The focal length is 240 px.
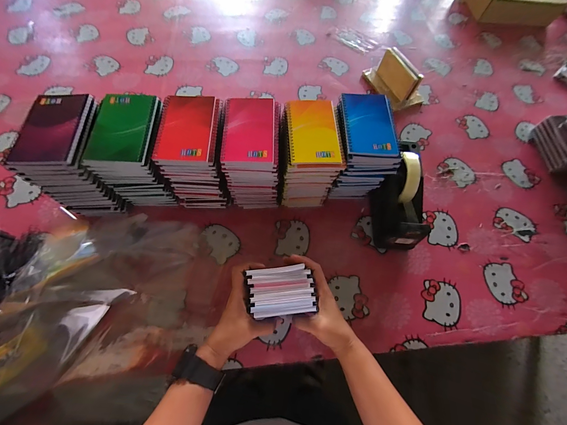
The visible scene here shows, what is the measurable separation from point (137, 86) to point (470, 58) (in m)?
0.99

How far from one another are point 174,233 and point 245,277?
236 mm

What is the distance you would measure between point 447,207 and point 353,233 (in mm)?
230

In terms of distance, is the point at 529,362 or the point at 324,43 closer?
the point at 324,43

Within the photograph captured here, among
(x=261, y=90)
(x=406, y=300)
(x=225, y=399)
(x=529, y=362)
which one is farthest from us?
(x=529, y=362)

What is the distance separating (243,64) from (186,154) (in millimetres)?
466

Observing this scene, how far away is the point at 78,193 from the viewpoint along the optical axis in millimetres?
412

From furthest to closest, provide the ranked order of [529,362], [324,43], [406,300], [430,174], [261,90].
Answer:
[529,362] > [324,43] > [261,90] > [430,174] > [406,300]

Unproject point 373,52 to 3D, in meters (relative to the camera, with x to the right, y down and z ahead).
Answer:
(0.275, -0.491, 0.750)

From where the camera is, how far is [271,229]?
49.7 centimetres

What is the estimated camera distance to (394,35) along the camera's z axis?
0.79 metres

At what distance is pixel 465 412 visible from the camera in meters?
1.05

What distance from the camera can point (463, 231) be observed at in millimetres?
519

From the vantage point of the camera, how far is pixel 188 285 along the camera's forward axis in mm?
448

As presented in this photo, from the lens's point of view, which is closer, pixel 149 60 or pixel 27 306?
pixel 27 306

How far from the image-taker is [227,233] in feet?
1.60

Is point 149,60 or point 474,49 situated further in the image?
point 474,49

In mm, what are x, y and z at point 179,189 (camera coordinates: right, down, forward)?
(-191, -42, 449)

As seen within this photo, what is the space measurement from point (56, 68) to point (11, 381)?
2.385 ft

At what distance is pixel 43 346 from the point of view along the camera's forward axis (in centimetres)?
38.6

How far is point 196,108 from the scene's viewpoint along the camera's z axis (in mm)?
403

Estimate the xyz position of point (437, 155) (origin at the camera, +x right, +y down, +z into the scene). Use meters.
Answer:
(0.373, -0.139, 0.594)

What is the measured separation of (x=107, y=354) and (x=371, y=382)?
397mm
